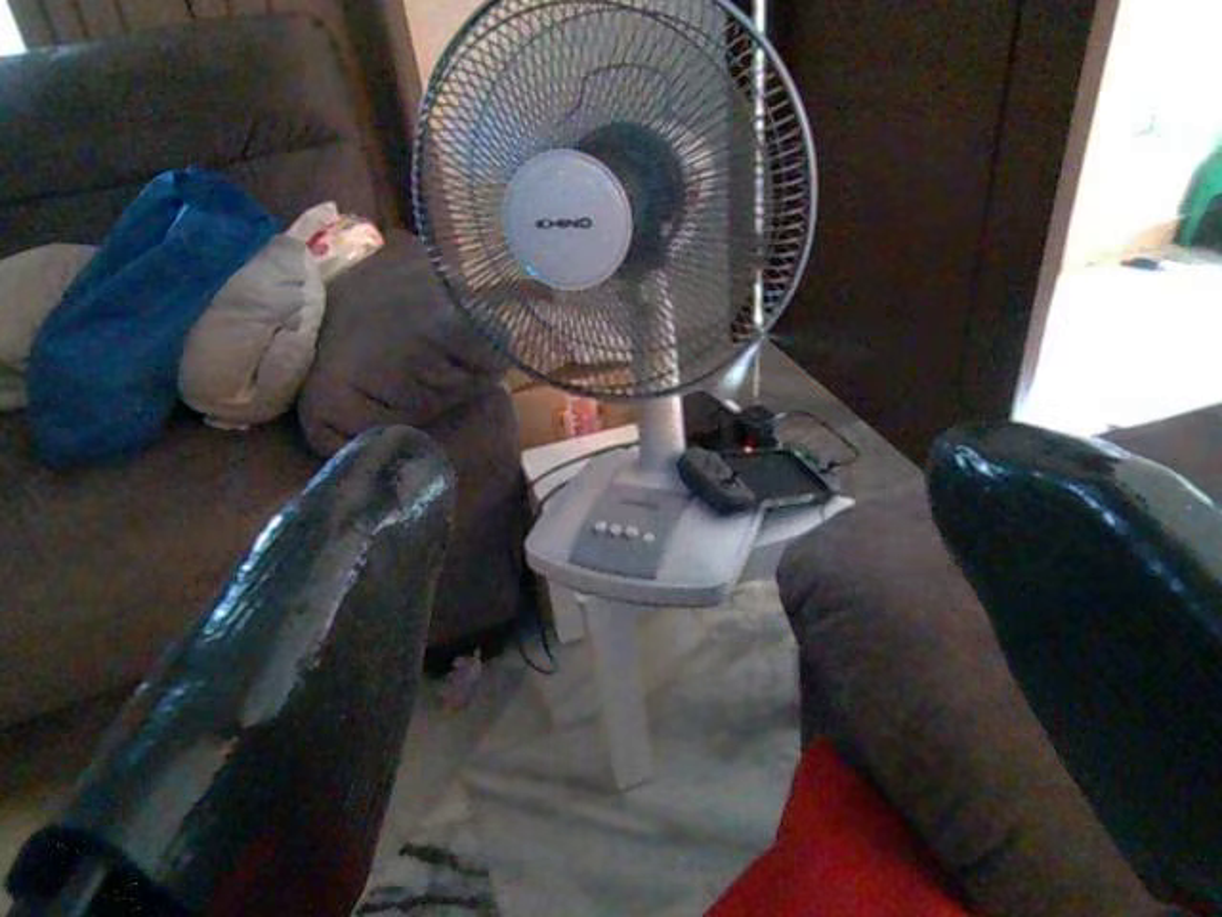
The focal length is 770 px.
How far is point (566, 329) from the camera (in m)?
0.708
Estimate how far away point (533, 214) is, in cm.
57.7
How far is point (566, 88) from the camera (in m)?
0.621
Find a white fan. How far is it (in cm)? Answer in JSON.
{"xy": [611, 209], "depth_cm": 56.1}
